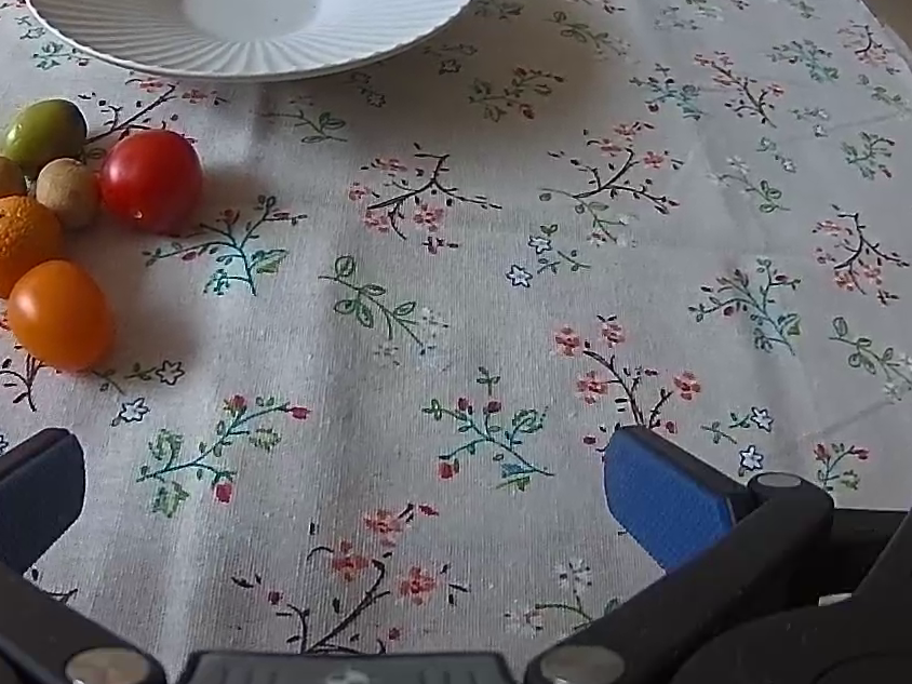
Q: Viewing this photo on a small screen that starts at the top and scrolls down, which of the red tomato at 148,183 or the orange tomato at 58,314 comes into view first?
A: the red tomato
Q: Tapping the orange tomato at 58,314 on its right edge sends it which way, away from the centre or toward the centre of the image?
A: away from the centre
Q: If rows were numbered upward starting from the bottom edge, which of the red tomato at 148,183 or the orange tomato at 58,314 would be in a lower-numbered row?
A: the orange tomato
